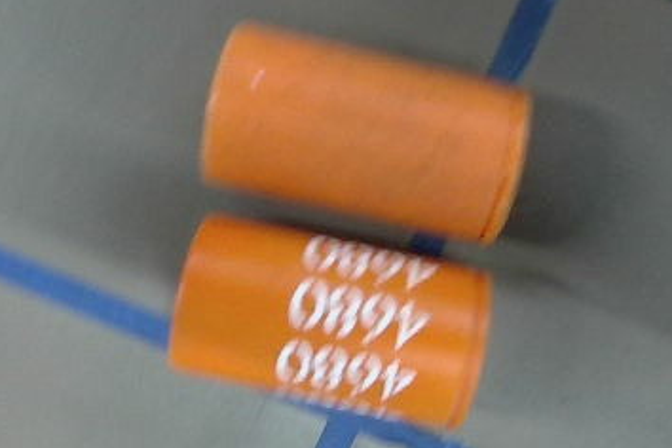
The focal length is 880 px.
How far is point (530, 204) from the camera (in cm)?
26.9
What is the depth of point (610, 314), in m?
0.270
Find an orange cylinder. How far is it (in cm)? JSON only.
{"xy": [319, 122], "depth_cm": 22.5}
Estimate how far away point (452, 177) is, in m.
0.226
